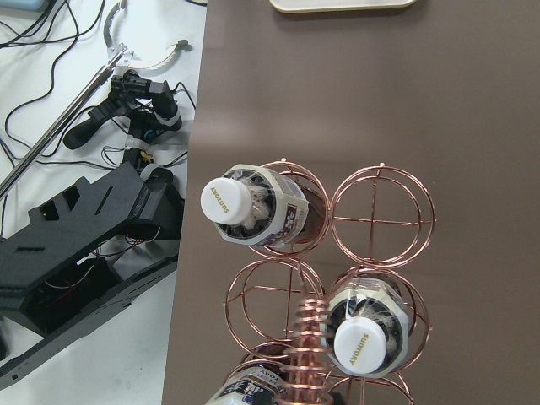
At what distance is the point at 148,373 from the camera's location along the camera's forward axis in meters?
0.676

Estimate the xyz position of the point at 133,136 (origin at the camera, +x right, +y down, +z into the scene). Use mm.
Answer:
(-233, -117, 670)

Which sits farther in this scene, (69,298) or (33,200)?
(33,200)

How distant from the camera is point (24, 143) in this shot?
0.756 metres

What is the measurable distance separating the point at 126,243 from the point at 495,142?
1.919ft

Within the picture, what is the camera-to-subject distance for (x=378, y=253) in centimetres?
52.8

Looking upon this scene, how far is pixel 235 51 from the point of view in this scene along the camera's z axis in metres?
0.581

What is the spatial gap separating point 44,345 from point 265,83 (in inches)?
19.29

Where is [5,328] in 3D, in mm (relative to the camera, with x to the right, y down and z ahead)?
(-498, 233, 733)

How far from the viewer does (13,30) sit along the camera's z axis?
0.776m

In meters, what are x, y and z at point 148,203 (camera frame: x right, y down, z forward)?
(-0.174, -0.002, 0.564)

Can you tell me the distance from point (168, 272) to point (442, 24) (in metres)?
0.538

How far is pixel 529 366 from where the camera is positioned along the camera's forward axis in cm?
48.7

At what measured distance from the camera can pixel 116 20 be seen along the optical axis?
736 mm

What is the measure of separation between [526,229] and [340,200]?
0.237 meters

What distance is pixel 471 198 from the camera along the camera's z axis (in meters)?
0.512

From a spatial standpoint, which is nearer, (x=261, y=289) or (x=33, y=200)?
(x=261, y=289)

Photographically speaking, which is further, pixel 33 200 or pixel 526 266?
pixel 33 200

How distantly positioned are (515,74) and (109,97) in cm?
59.1

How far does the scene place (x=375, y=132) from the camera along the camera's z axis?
539 mm

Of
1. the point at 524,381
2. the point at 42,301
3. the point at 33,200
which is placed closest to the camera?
the point at 524,381

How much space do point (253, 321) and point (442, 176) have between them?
0.323 metres

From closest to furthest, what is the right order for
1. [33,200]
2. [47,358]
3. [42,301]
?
1. [42,301]
2. [47,358]
3. [33,200]
